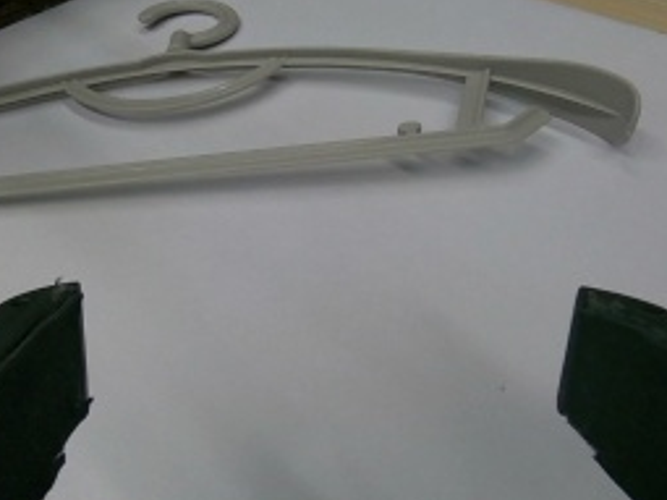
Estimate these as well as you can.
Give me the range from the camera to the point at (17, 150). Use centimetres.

around 27.5 cm

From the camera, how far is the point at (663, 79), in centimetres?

around 30.5 cm

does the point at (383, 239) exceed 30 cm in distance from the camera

no

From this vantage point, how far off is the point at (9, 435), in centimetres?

around 6.5 cm

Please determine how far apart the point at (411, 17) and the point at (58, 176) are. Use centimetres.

around 23.1 cm

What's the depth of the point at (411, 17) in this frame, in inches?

around 14.1 in

